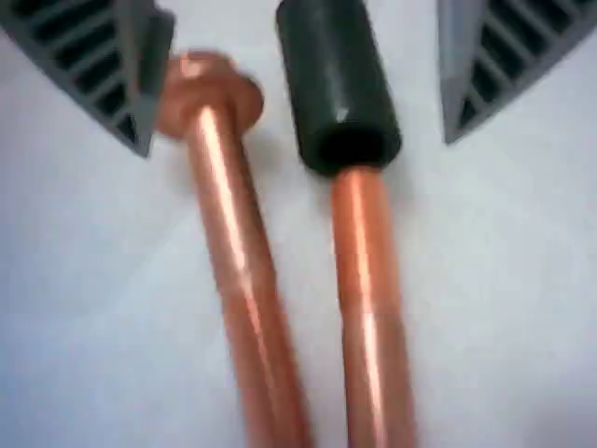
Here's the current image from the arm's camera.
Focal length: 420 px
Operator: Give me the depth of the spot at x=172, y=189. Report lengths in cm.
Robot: 16.8 cm.
